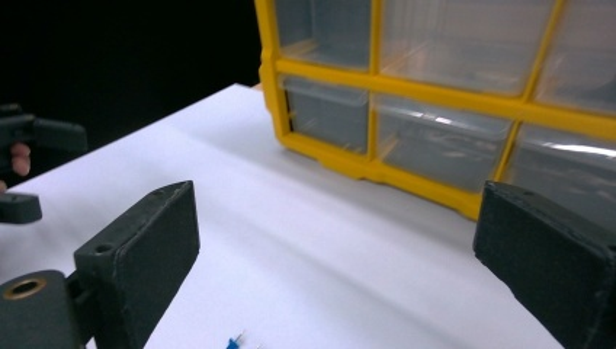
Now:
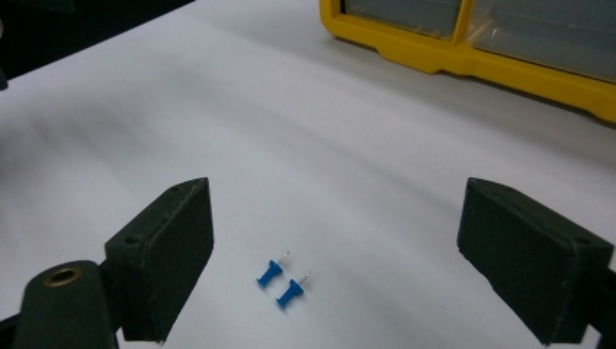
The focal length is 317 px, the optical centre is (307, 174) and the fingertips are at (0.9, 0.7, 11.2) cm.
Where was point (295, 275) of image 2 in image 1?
out of view
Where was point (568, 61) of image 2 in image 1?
[442, 176]
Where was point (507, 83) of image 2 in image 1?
[408, 189]
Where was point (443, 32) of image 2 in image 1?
[362, 151]
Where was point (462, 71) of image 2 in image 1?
[378, 179]
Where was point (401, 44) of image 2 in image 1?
[334, 158]
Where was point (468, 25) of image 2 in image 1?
[378, 147]
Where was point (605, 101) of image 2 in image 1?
[465, 204]
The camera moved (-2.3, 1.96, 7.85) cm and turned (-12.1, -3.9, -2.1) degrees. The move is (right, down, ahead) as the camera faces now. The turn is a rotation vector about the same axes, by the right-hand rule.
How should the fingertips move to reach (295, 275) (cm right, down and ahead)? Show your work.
Match in image 1: out of view, so can't triangulate
Depth ≈ 16.5 cm
Right of the camera = (x - centre x) · depth / focal length = (295 - 307) · 16.5 / 317 = -0.6 cm
Down from the camera = (y - centre y) · depth / focal length = (275 - 174) · 16.5 / 317 = 5.3 cm
From the fingertips = (right, down, depth) - fingertips = (-0.6, 5.3, 16.5) - (0.9, 0.7, 11.2) = (-1.5, 4.6, 5.3) cm
Between the fingers? no
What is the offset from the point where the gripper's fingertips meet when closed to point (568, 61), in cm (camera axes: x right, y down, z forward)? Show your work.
Match in image 1: (442, 176)
Lens distortion: small
Corrected for the turn = (442, 176) rotated by (12.1, 3.9, 2.1) degrees = (472, 113)
Parallax in x = 472 - 568 = -96 px
Pixels from centre = 472 - 307 = 165 px
Depth = (focal length · move right - pixels from centre · move ahead) / parallax = (317 · (-2.3) - 165 · 7.85) / (-96) = (-729.1 - 1295.25) / (-96) = -2024.35 / (-96) = 21.1 cm
Right of the camera ≈ 17.6 cm
Down from the camera ≈ -7.6 cm
From the fingertips = (right, down, depth) - fingertips = (17.6, -7.6, 21.1) - (0.9, 0.7, 11.2) = (16.7, -8.3, 9.9) cm
Between the fingers? no
